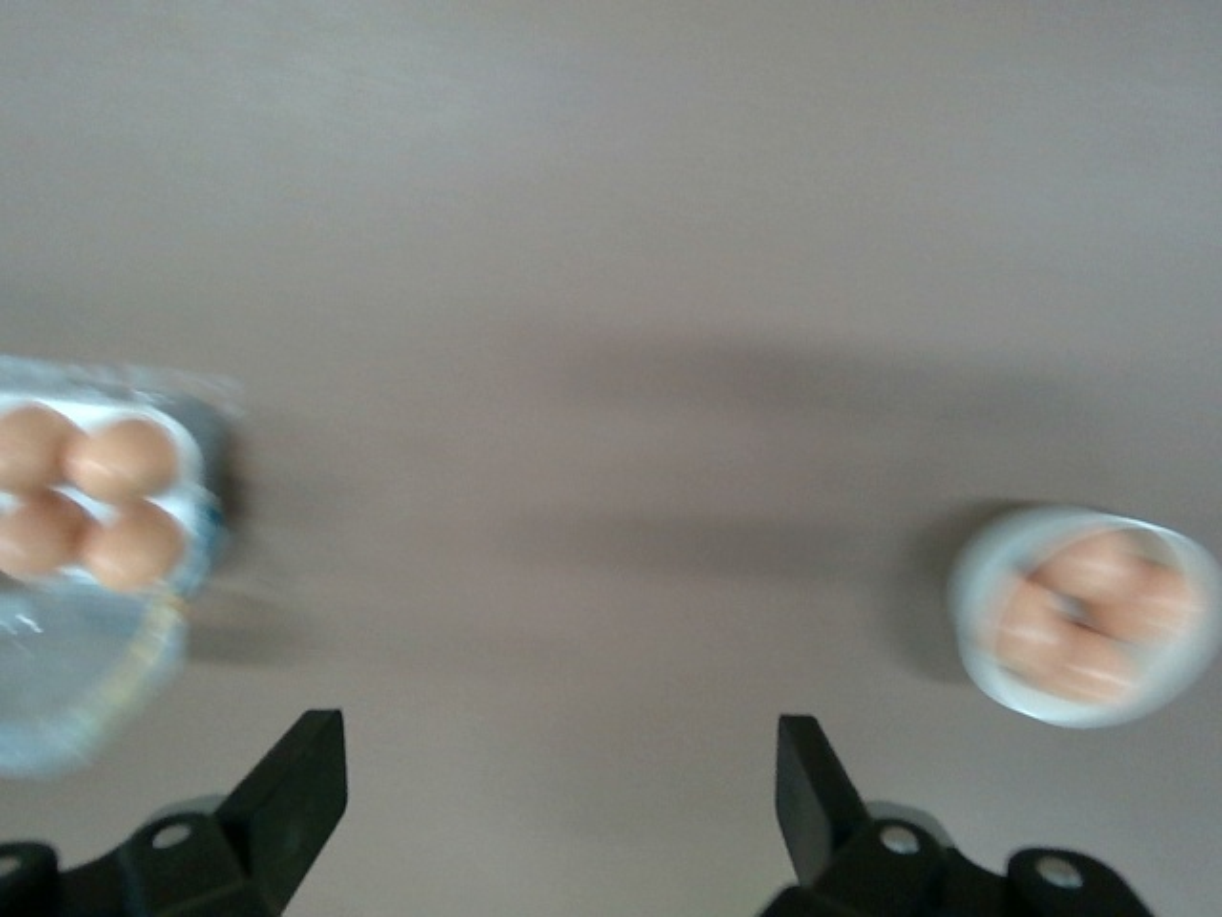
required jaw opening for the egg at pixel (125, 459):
4.9 cm
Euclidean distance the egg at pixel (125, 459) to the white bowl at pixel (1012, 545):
43.1 cm
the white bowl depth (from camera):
37.1 cm
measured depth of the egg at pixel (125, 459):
33.9 cm
